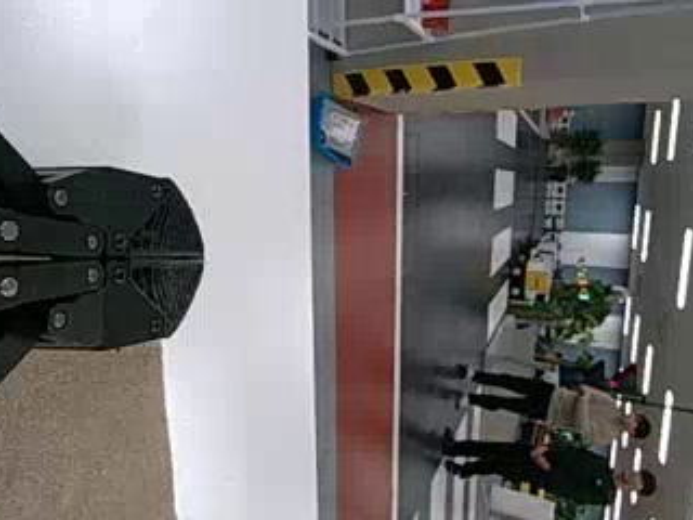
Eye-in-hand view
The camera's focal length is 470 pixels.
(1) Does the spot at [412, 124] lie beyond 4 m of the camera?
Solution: no
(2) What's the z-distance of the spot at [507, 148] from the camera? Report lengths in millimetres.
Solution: It's 7192 mm away.
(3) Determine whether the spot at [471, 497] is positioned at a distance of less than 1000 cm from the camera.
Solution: yes
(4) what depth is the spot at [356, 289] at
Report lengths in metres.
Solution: I'd say 2.519 m.
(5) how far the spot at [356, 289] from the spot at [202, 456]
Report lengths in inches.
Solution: Close to 85.6 in.
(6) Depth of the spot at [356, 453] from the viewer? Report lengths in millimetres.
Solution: It's 2682 mm away.
